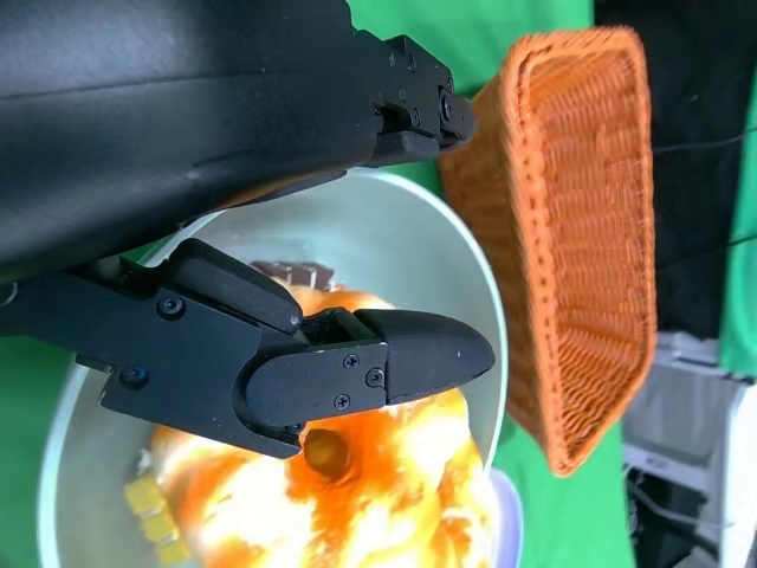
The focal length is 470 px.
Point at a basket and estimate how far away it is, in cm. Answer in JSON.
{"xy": [589, 363], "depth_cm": 42.0}
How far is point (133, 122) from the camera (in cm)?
6.0
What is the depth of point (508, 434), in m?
0.419
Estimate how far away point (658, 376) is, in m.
1.037
